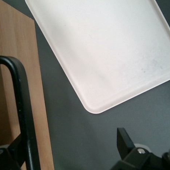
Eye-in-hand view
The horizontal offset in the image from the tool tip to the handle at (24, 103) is 3.8 centimeters to the left.
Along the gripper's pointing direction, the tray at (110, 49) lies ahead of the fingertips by 21.8 centimeters.
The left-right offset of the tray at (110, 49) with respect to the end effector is 7.9 centimeters to the right.
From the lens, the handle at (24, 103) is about 11.5 centimeters away.
